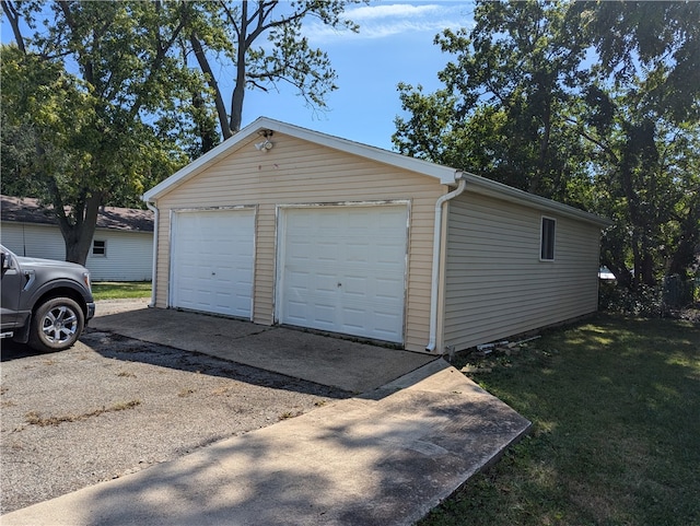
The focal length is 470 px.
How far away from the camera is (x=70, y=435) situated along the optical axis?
12.5 ft

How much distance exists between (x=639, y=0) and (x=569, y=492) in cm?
1203

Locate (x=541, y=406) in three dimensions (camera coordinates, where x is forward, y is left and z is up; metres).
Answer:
(5.22, -2.14, -1.60)

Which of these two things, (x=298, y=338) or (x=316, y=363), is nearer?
(x=316, y=363)

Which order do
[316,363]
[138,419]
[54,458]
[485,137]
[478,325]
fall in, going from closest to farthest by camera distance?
1. [54,458]
2. [138,419]
3. [316,363]
4. [478,325]
5. [485,137]

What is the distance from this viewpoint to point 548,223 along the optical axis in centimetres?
1020

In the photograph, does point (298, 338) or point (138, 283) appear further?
point (138, 283)

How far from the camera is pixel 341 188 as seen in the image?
800cm

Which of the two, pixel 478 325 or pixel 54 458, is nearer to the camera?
pixel 54 458

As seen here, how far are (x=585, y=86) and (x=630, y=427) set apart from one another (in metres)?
14.8

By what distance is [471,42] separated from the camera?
18.7 metres

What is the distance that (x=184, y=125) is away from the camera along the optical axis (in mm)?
21797

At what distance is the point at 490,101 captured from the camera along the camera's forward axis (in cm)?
1852

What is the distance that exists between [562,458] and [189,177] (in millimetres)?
9172

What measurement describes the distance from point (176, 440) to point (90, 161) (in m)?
15.7

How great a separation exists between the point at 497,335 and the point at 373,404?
4180mm

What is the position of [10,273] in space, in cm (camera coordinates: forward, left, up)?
(592, 429, -14)

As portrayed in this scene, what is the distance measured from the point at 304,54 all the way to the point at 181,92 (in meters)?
7.88

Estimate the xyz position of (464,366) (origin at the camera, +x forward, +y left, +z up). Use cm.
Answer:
(671, -164, -149)

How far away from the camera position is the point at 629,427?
4.75 m

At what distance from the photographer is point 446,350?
271 inches

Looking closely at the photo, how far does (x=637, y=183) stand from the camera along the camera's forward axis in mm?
16875

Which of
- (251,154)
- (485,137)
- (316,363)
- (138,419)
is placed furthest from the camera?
(485,137)
